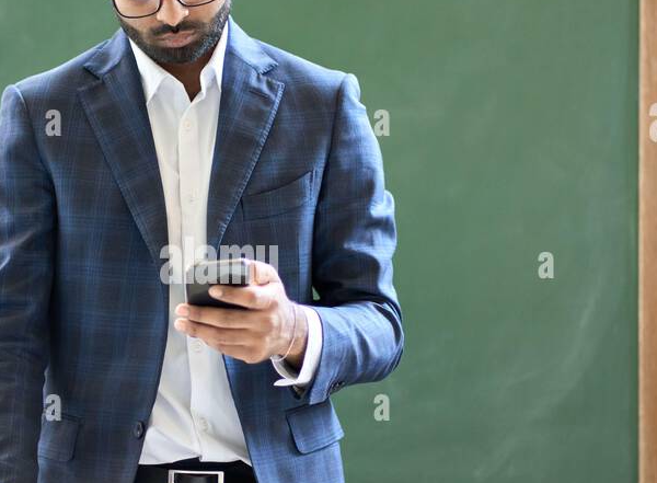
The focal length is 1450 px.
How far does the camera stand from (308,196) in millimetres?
1877

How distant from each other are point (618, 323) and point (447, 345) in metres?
0.32

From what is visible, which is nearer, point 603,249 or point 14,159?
point 14,159

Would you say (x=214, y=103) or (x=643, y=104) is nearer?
(x=214, y=103)

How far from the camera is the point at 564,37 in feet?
9.41

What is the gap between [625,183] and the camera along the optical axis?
2.82 m

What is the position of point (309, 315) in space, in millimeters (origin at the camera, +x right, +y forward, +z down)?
(-21, 1618, 83)

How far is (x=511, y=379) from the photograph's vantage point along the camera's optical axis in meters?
2.82

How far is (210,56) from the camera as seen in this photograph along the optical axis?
1.92 metres

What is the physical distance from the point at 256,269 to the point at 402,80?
1464mm

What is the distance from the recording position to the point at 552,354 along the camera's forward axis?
9.22 feet

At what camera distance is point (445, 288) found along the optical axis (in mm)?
2841

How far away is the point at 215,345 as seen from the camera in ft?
4.99

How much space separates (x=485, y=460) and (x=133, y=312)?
1192 millimetres

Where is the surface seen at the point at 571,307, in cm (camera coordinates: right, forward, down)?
(46, 281, 13)

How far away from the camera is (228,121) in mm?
1874

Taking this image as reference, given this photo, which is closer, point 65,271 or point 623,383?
point 65,271

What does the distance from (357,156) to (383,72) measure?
98 cm

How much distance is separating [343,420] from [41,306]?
110cm

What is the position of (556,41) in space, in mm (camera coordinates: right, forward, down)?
(439, 2868, -386)

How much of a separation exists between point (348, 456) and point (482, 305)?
391 millimetres
